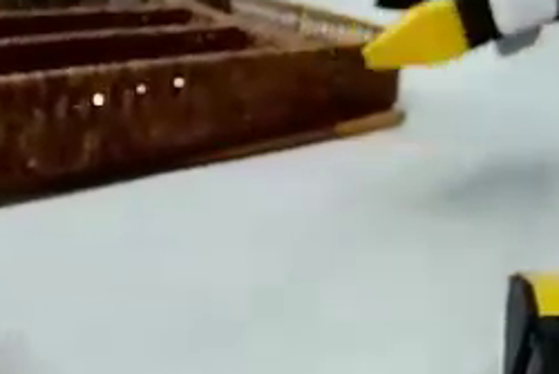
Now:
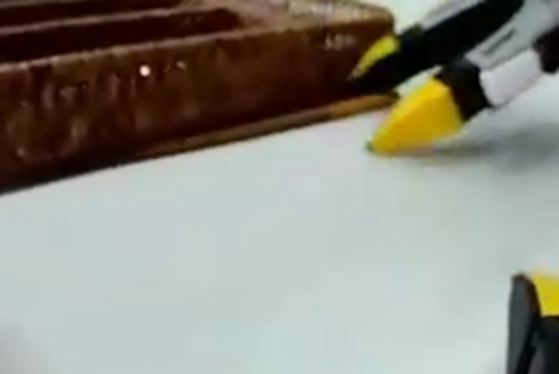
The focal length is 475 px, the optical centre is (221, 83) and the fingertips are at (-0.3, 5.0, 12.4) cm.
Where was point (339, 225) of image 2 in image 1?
[348, 243]
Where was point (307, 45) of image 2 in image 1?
[319, 66]
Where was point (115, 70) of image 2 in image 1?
[129, 84]
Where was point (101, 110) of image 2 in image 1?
[114, 124]
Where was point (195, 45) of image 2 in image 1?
[211, 62]
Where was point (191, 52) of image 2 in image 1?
[206, 68]
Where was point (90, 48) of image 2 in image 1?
[106, 61]
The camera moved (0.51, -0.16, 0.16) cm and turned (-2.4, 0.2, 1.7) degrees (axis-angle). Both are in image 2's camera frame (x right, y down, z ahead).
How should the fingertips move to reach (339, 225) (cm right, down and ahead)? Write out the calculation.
Match in image 1: (348, 243)
Lens distortion: too large to triangulate
Estimated depth ≈ 17.8 cm
Right of the camera ≈ 4.7 cm
Down from the camera ≈ 5.6 cm
From the fingertips = (right, down, depth) - fingertips = (4.7, 5.6, 17.8) - (-0.3, 5.0, 12.4) = (5.0, 0.6, 5.4) cm
Would the fingertips close on that exact spot? no
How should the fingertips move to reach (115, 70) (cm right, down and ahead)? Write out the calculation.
Match in image 1: (129, 84)
Lens distortion: small
Without the rotation = (129, 84) rotated by (2.4, -0.2, -1.7) degrees = (127, 67)
Parallax in x = 127 - 115 = 12 px
Pixels from centre = 127 - 221 = -94 px
Depth = (focal length * move right - pixels from centre * move ahead) / parallax = (475 * 0.51 - (-94) * 0.16) / 12 = (242.25 - (-15.04)) / 12 = 257.29 / 12 = 21.4 cm
Right of the camera = (x - centre x) * depth / focal length = (115 - 221) * 21.4 / 475 = -4.8 cm
Down from the camera = (y - centre y) * depth / focal length = (70 - 83) * 21.4 / 475 = -0.6 cm
From the fingertips = (right, down, depth) - fingertips = (-4.8, -0.6, 21.4) - (-0.3, 5.0, 12.4) = (-4.5, -5.6, 9.0) cm
Would the fingertips close on that exact spot? no
